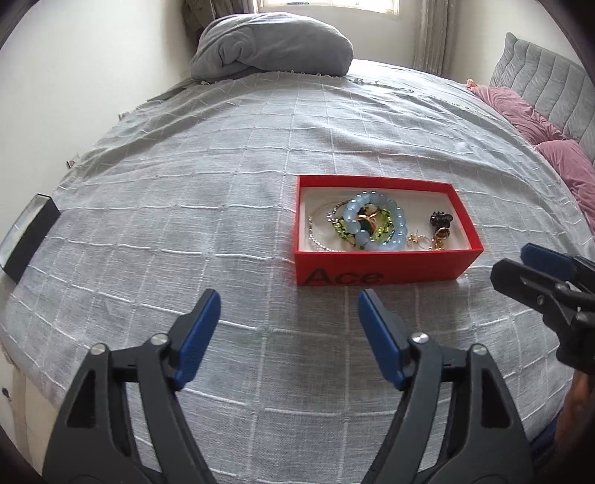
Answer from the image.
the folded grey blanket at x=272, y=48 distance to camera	0.58 metres
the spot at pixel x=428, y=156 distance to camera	0.32 metres
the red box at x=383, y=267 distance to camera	0.18 metres
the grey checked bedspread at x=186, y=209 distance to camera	0.28 metres
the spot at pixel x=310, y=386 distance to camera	0.15 metres
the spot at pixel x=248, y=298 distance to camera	0.20 metres
